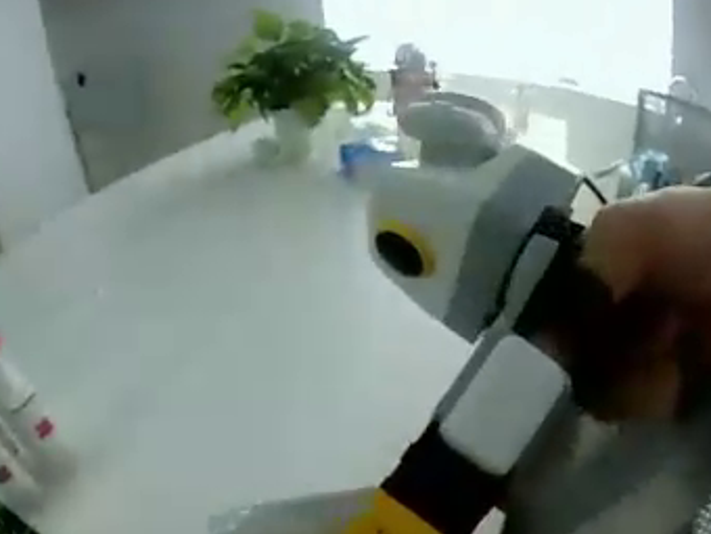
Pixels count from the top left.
Determine whether the white table near [203, 292] is positioned farther from the camera than the potted plant near [293, 72]. No
What's the depth of the spot at pixel [40, 524] in this frame (centimetres)? Round it. Roughly 24cm from the viewpoint.
Say how far the spot at pixel [40, 524] is from the white table near [203, 292]. Measure in centimetres. Round it. I get 33cm.
